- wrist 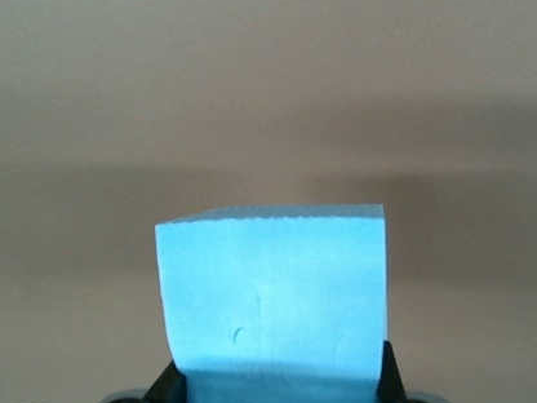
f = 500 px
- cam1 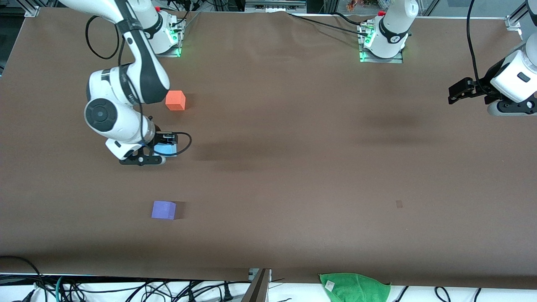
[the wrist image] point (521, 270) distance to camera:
0.30 m
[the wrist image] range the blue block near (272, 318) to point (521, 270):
0.24 m
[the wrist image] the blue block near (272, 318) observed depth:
0.13 m
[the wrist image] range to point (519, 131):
0.28 m
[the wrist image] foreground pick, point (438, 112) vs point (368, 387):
Point (368, 387)
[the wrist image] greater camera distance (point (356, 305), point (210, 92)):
Point (210, 92)
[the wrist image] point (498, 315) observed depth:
0.32 m
